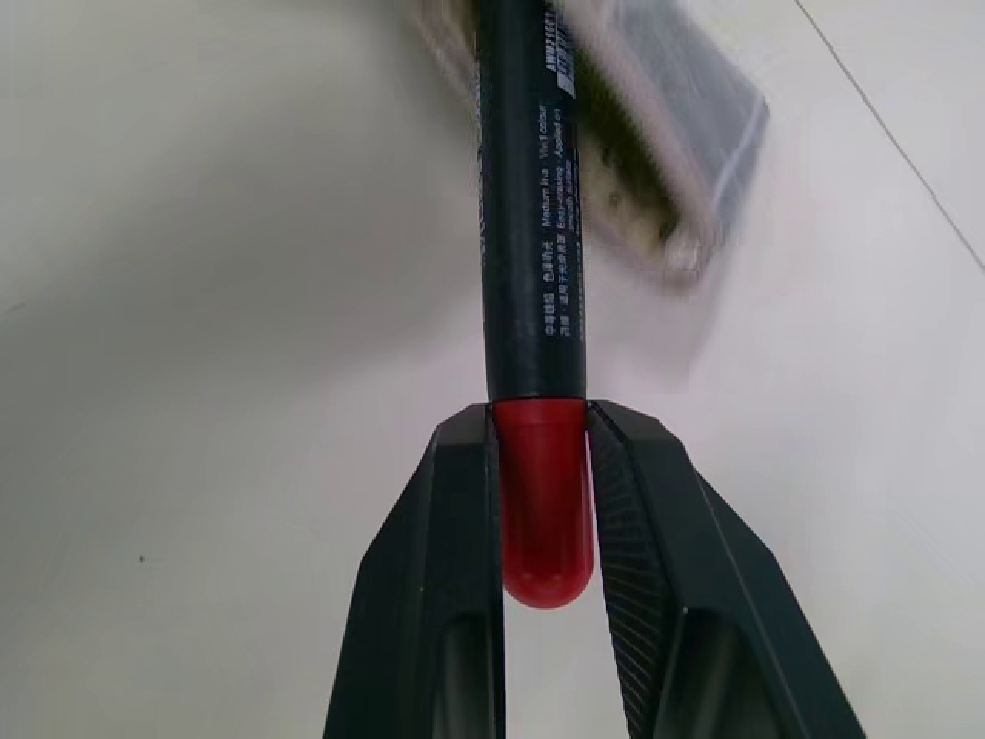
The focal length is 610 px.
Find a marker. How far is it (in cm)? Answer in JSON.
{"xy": [528, 150], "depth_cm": 10.1}
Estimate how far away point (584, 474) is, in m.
0.098
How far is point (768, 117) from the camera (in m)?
0.238
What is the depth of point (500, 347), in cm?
9.9
